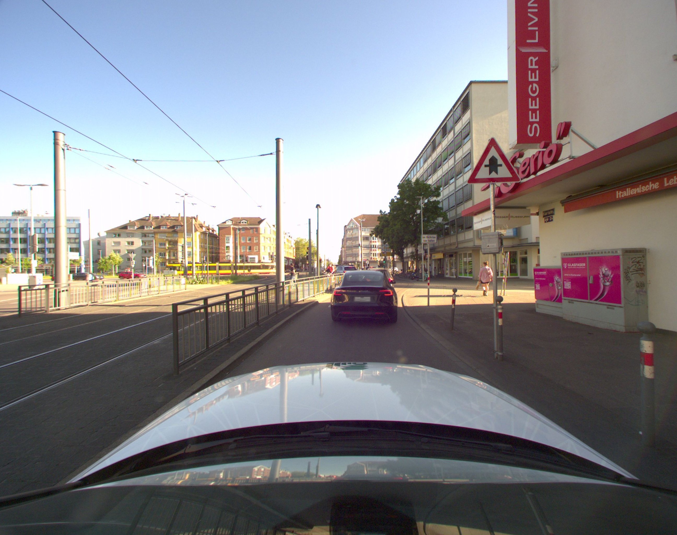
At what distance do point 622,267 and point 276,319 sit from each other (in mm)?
7845

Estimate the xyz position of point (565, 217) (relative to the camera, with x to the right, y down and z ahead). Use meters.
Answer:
(6.20, -1.34, 7.06)

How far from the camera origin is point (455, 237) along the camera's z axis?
2958 cm

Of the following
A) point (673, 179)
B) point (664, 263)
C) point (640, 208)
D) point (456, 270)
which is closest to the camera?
point (673, 179)

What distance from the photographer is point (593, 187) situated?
20.4 feet

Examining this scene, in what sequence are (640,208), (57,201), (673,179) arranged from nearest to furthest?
(673,179) < (640,208) < (57,201)

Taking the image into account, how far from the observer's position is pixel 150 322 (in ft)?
22.4

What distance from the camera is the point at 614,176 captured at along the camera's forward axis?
5.48 m

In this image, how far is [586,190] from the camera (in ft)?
21.1

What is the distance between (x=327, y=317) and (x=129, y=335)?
471 centimetres

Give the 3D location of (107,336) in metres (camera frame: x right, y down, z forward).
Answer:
(-5.11, 1.51, 5.48)

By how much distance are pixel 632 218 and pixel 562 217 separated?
67.0 inches

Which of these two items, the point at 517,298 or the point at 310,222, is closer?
the point at 517,298

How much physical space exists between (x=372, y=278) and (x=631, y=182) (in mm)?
5641

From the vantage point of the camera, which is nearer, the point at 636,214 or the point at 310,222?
the point at 636,214

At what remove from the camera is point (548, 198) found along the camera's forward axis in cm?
730

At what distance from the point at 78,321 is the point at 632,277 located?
45.3 feet

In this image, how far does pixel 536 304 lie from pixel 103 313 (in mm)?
14161

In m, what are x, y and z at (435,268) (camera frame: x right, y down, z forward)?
(11.79, 0.29, 32.29)

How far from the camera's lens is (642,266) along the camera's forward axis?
17.4 feet

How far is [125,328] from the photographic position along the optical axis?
6437mm

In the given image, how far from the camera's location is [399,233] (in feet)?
90.4
